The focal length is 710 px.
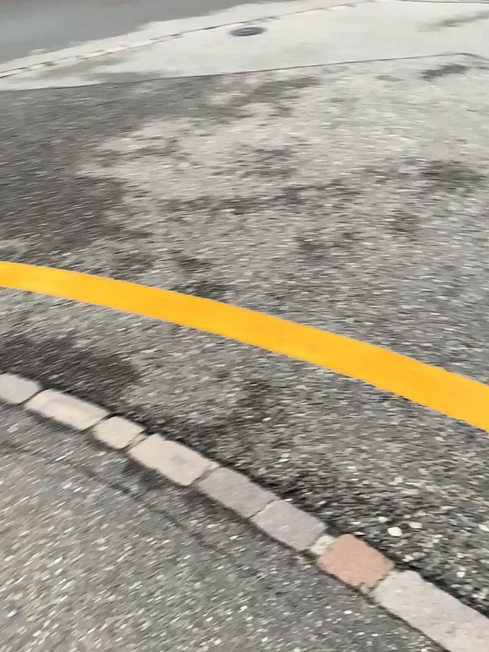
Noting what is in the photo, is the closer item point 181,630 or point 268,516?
point 181,630

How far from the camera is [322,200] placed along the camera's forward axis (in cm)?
295

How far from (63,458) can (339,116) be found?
267 centimetres

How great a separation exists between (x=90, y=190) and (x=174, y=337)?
4.35 ft

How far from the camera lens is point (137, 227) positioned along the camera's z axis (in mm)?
2898

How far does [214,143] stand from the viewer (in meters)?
3.62

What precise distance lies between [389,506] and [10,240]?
1.96 meters

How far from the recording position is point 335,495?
1659 mm

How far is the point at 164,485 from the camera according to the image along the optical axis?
1693 millimetres

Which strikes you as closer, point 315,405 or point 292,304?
point 315,405

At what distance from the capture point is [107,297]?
2.45 m

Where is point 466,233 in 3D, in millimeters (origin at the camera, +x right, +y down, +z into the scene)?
(817, -339, 2626)

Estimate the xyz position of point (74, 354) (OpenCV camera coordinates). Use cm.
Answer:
(-53, 9, 219)

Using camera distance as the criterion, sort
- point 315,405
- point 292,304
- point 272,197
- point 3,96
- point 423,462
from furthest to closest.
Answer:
point 3,96 → point 272,197 → point 292,304 → point 315,405 → point 423,462

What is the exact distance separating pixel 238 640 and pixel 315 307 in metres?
1.16

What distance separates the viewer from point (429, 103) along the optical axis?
387cm

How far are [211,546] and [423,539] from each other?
45cm

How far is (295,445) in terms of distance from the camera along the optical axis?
1803 millimetres

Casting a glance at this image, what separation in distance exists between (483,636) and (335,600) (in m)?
0.27

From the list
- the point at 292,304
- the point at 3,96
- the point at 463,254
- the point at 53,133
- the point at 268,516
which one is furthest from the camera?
the point at 3,96

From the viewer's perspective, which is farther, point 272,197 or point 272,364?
point 272,197

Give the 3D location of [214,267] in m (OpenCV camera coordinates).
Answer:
(-0.11, -0.21, 2.57)

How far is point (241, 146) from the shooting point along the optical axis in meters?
3.55
